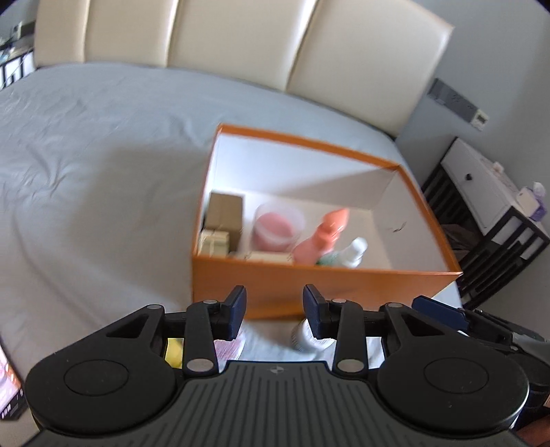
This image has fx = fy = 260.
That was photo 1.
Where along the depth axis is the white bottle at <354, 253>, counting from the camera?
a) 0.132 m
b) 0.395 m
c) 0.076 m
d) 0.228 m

d

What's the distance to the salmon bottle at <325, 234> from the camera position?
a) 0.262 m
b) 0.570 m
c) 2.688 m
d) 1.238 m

a

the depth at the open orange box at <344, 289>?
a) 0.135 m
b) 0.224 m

b

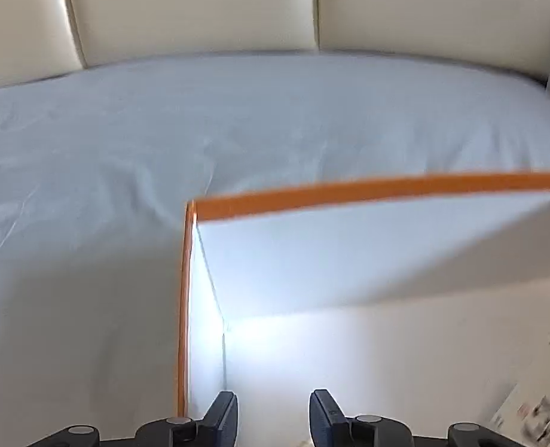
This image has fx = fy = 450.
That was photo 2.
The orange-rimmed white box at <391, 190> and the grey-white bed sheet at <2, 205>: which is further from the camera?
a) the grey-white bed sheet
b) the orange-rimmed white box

a

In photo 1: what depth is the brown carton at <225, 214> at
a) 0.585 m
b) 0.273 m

b

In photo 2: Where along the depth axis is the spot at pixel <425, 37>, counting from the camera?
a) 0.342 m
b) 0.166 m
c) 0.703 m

c

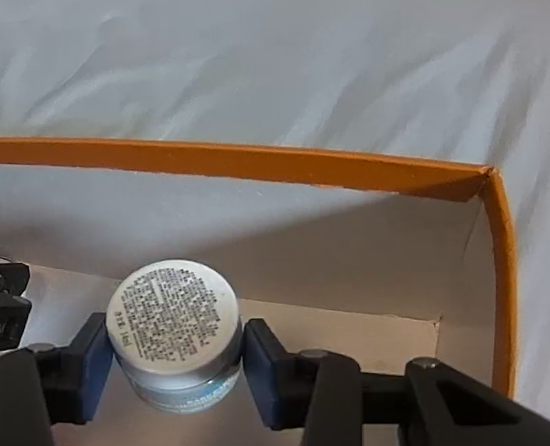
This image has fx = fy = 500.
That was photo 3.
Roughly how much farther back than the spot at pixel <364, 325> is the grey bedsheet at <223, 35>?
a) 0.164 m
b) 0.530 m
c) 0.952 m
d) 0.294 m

a

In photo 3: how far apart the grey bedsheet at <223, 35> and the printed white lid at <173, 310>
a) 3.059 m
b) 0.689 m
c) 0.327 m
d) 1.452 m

c

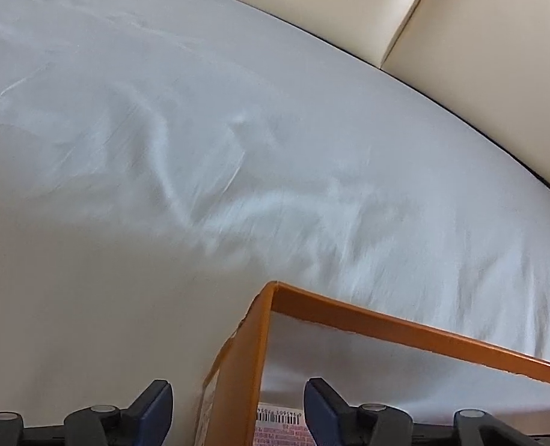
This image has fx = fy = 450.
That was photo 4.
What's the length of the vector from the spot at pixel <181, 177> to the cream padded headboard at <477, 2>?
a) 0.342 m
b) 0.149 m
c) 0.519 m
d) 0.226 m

c

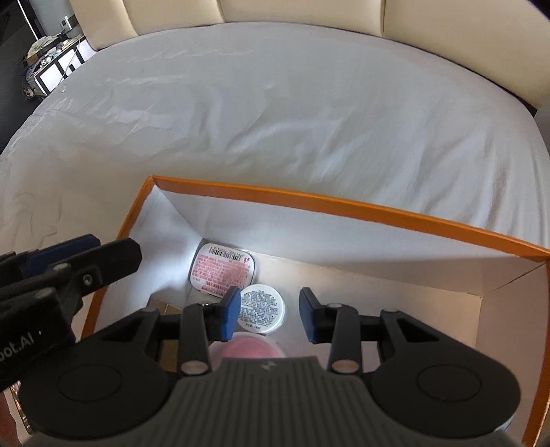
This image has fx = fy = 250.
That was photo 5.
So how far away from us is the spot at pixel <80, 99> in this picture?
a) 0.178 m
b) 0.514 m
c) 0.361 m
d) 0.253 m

b

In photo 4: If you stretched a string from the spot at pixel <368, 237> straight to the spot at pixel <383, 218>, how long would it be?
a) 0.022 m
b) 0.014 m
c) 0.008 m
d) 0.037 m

d

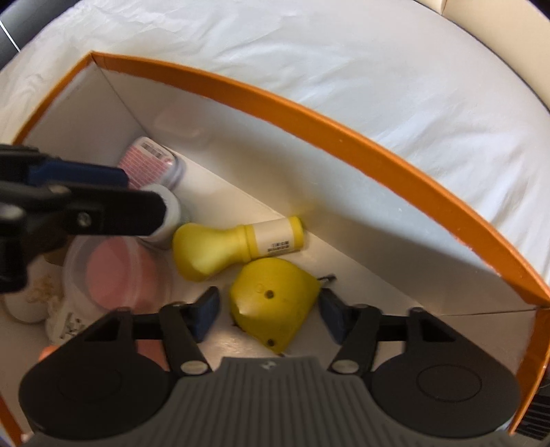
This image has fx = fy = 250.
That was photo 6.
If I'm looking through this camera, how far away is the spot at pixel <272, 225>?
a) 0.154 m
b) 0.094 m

a

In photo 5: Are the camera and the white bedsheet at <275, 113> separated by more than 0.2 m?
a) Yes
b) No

a

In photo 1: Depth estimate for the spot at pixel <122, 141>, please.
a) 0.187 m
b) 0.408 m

b

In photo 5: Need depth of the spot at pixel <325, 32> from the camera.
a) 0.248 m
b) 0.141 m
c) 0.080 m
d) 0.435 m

d

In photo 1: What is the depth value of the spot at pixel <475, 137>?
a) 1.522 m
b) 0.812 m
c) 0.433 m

b

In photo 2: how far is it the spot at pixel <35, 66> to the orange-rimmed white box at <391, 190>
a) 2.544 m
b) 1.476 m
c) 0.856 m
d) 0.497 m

c

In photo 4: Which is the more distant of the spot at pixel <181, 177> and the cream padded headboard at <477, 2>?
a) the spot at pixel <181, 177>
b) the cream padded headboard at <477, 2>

b

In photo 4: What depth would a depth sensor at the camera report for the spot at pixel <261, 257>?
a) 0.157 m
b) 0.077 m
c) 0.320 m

c

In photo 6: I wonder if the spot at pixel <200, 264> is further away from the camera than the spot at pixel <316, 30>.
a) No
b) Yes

a

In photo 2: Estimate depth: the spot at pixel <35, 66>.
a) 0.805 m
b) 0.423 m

a

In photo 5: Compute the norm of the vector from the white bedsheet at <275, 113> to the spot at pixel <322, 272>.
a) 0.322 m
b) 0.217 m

b

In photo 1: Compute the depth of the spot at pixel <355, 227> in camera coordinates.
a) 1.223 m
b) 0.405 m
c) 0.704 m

b

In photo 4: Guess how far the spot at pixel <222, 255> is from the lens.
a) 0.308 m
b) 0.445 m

a

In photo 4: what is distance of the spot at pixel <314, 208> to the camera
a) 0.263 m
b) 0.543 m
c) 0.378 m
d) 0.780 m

c

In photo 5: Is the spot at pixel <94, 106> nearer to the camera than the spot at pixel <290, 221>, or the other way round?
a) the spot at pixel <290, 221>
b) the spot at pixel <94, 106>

a

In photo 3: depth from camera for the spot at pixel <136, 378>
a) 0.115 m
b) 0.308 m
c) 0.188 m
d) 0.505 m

a

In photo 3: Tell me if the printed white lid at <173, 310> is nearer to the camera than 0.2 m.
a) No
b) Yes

b

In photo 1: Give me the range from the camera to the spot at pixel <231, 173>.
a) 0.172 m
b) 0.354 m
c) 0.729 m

b

